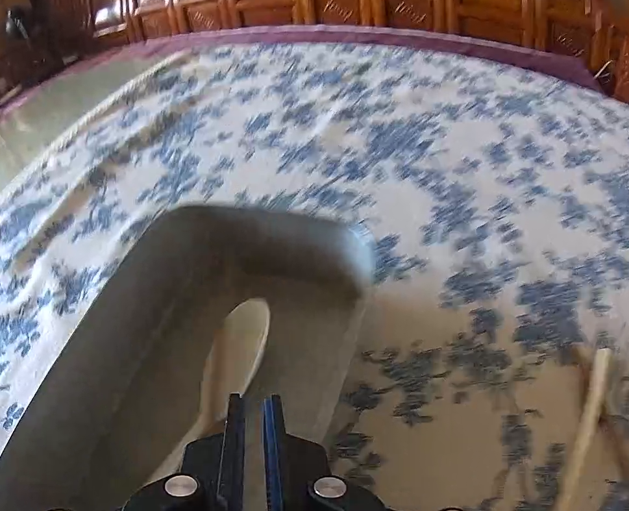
### How far into the scene is the surface at <325, 126>, counting from the camera?
around 37.6 centimetres

### Depth of the surface at <58, 80> from the viewer?
around 74.8 centimetres

### What's the camera depth reading for the surface at <446, 21>?
around 99.5 centimetres

### In this photo, does the surface at <30, 42> lie less than 64 centimetres from the point the shot was taken from?
no

### Is the surface at <210, 378> nearer to the camera than the surface at <25, 214>, or the other way round?
the surface at <210, 378>

### Range to the surface at <437, 229>?
around 26.6 centimetres

### Give me the direct distance from the surface at <437, 229> to the surface at <446, 21>.
around 104.9 centimetres

### Work out how far the surface at <325, 126> is from the surface at <30, 42>.
around 165.2 centimetres

